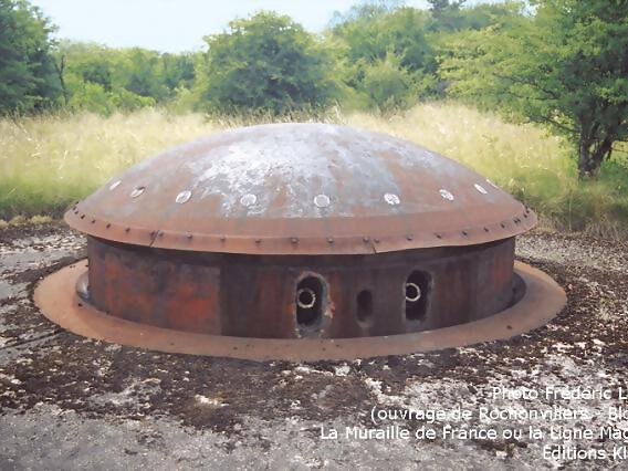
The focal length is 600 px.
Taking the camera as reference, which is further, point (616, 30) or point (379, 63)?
point (379, 63)

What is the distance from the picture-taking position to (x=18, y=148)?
9809 mm

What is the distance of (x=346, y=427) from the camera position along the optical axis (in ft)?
9.35

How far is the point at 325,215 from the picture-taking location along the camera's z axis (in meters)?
3.68

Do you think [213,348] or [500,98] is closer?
[213,348]

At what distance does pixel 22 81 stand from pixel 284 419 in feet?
49.9

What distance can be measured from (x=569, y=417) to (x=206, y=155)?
289cm

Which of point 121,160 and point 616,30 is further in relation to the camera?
point 121,160

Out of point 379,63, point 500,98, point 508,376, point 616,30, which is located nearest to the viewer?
point 508,376

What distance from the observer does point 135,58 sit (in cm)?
3340

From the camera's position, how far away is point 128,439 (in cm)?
274

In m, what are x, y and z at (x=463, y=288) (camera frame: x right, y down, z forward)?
(1.02, 0.36, 4.03)

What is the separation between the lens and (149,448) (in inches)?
105

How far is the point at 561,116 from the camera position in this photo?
31.1 feet

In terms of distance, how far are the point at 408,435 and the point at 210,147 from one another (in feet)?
8.62

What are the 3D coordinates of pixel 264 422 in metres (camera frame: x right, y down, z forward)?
(-0.24, 0.90, 2.87)

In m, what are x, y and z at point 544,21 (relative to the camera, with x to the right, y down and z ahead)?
(3.43, -3.18, 8.83)

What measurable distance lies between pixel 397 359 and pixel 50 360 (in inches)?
80.9

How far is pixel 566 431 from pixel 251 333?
6.14 feet

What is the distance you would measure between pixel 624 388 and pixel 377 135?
2532 millimetres

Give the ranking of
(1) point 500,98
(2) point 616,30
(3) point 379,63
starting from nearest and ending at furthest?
(2) point 616,30, (1) point 500,98, (3) point 379,63

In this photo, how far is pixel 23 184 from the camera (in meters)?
8.53

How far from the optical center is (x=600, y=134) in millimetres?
8960
